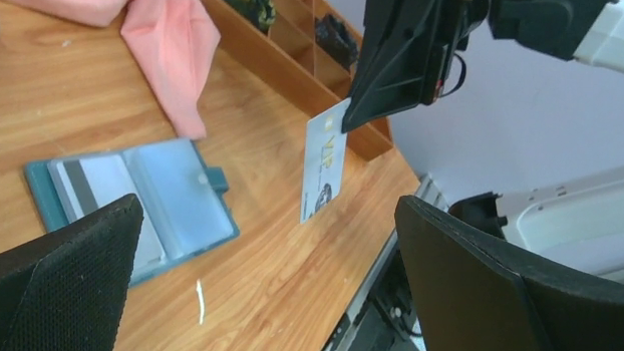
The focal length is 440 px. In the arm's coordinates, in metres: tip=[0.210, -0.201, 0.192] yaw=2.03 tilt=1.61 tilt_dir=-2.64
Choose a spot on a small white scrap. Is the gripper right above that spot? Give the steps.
Small white scrap: pixel (200, 294)
Going straight down, the gripper lands at: (57, 339)
Error right in the image ≈ 0.094 m
Error up in the image ≈ 0.059 m
Image right, in the arm's axes = (cos(yaw), sin(yaw)) = (cos(2.03), sin(2.03)) = (-0.443, 0.896)
Image up, in the arm's axes = (-sin(yaw), cos(yaw)) = (-0.896, -0.443)
Move = error right × image right + error up × image up = 0.094 × (-0.443, 0.896) + 0.059 × (-0.896, -0.443) = (-0.095, 0.058) m
Goal = tip + move = (0.210, -0.201) + (-0.095, 0.058) = (0.115, -0.143) m
Distance to move = √((-0.095)² + 0.058²) = 0.111 m
Lined up (within 0.02 m)? 0.111 ≥ 0.02, so no
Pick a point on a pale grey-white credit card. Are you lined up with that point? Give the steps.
Pale grey-white credit card: pixel (324, 135)
Going straight down, the gripper lands at: (57, 339)
Error right in the image ≈ 0.085 m
Error up in the image ≈ 0.122 m
Image right, in the arm's axes = (cos(yaw), sin(yaw)) = (cos(2.03), sin(2.03)) = (-0.443, 0.896)
Image up, in the arm's axes = (-sin(yaw), cos(yaw)) = (-0.896, -0.443)
Move = error right × image right + error up × image up = 0.085 × (-0.443, 0.896) + 0.122 × (-0.896, -0.443) = (-0.147, 0.022) m
Goal = tip + move = (0.210, -0.201) + (-0.147, 0.022) = (0.063, -0.179) m
Distance to move = √((-0.147)² + 0.022²) = 0.149 m
Lined up (within 0.02 m)? 0.149 ≥ 0.02, so no
